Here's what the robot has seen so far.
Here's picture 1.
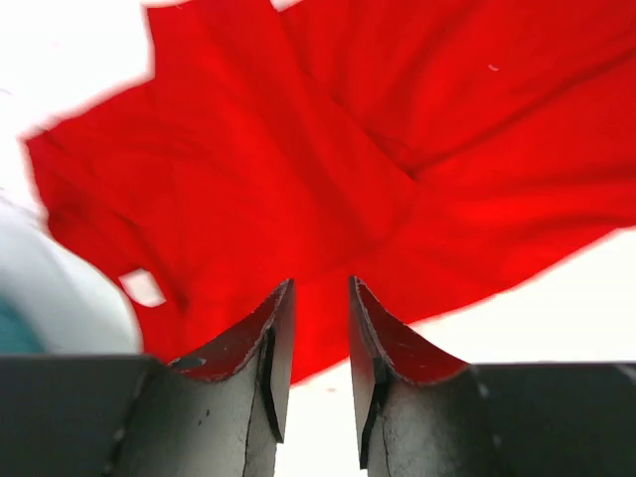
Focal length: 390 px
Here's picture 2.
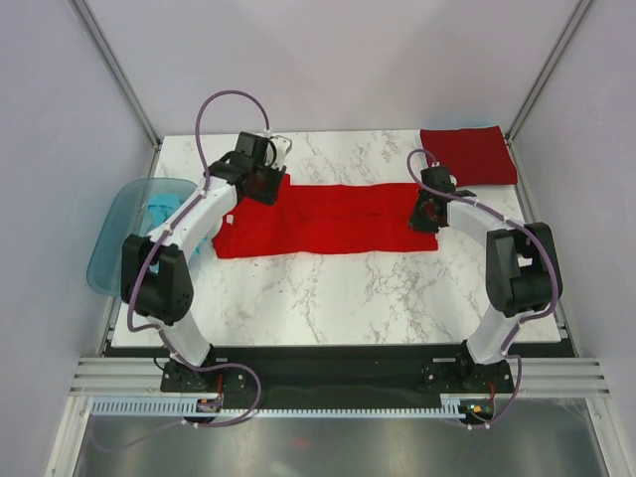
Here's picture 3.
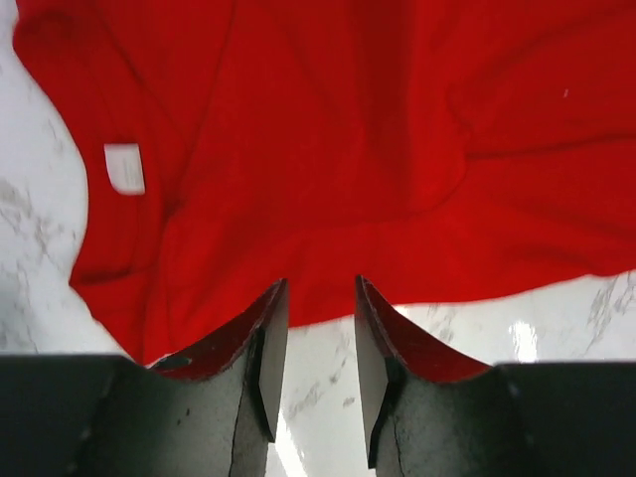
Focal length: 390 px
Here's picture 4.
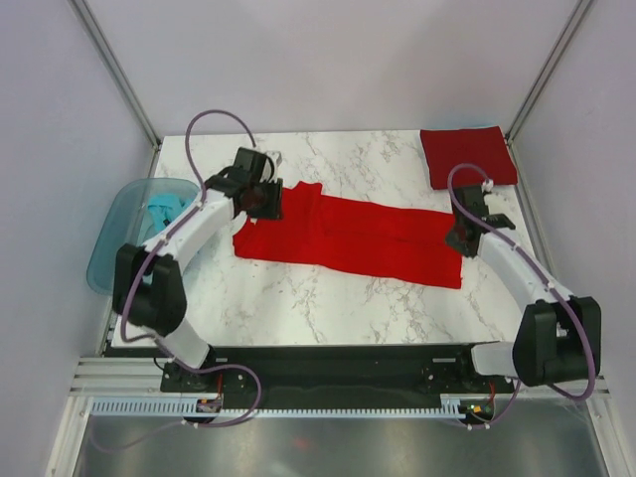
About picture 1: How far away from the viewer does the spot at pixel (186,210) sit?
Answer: approximately 27.7 centimeters
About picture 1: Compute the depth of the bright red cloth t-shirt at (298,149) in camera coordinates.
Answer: approximately 26.4 centimeters
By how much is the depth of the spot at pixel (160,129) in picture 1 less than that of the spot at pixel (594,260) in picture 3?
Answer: 4.7 centimeters
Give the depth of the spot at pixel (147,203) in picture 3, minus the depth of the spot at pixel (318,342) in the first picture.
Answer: -4.5 centimeters
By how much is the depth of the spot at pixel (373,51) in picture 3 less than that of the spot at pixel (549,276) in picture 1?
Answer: 5.2 centimeters
